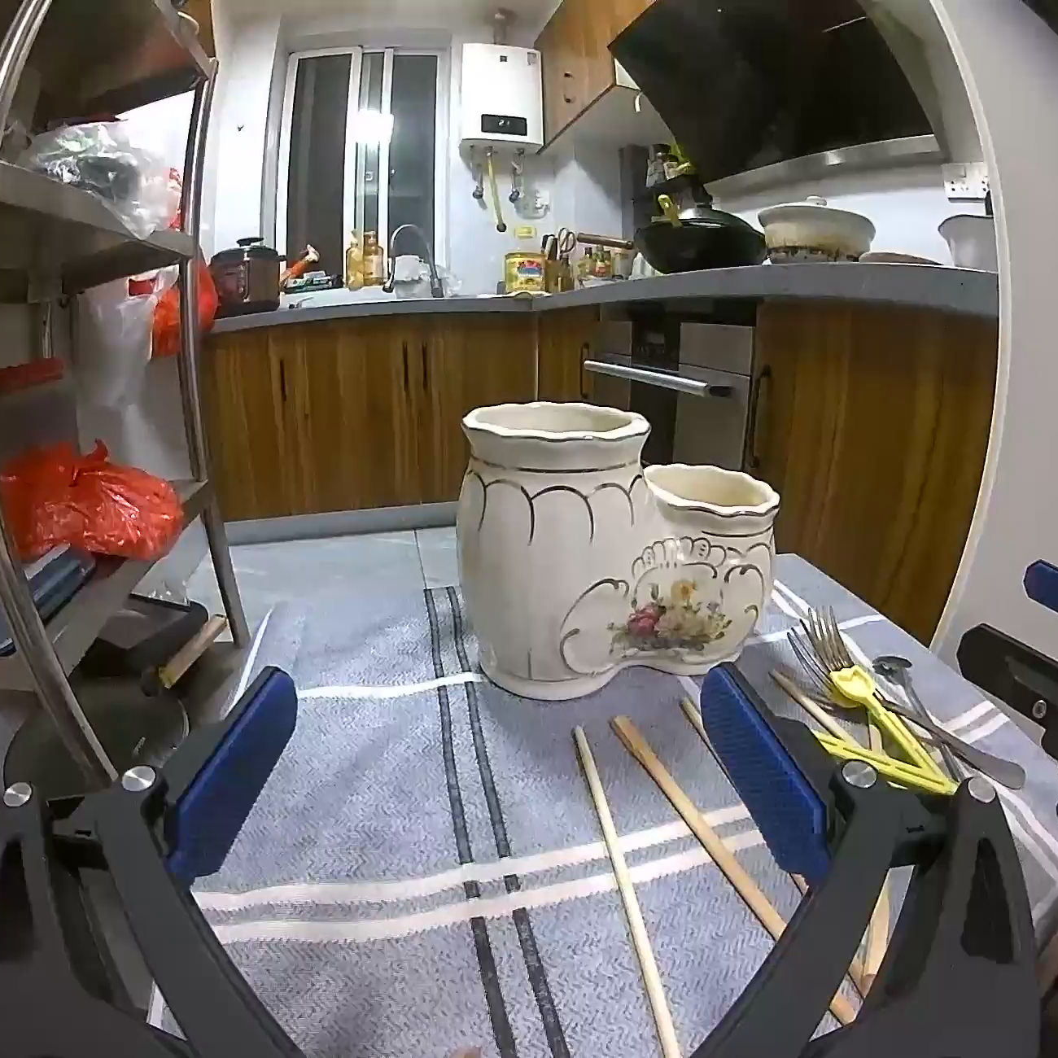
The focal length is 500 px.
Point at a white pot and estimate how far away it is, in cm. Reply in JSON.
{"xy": [598, 563], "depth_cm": 20.3}
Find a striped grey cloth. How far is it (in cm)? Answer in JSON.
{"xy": [413, 890], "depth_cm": 14.1}
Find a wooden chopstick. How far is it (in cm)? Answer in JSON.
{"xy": [644, 942], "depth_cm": 11.8}
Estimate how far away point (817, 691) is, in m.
0.230
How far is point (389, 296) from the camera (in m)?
1.761
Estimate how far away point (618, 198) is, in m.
1.684
